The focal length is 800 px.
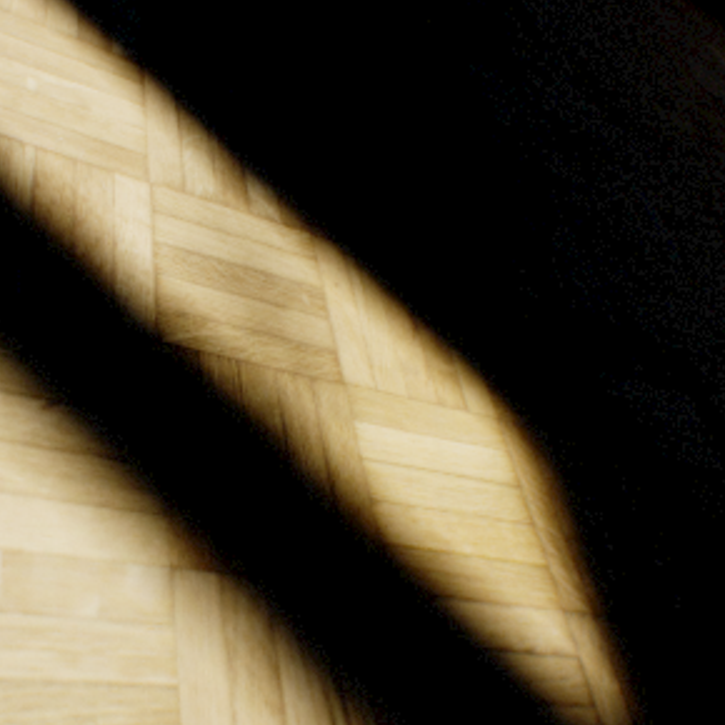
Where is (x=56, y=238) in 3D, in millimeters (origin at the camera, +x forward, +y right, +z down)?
(832, -340, -138)

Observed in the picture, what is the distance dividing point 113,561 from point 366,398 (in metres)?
0.41

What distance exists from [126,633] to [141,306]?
36cm

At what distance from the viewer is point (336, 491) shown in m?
0.89

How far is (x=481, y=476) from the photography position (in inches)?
41.5

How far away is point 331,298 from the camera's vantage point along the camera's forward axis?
3.51 feet

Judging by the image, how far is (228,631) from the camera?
0.72 meters

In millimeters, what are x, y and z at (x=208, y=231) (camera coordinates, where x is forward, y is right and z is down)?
(995, -200, -168)

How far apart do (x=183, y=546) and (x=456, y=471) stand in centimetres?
40

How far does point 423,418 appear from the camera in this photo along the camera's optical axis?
1.05 m

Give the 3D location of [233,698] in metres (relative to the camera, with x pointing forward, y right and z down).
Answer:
(0.69, -0.11, 0.28)

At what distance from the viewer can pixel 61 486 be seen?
0.69 m

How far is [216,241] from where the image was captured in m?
0.99

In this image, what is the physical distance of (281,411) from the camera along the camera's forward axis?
2.96 ft

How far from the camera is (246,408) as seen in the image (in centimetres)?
87
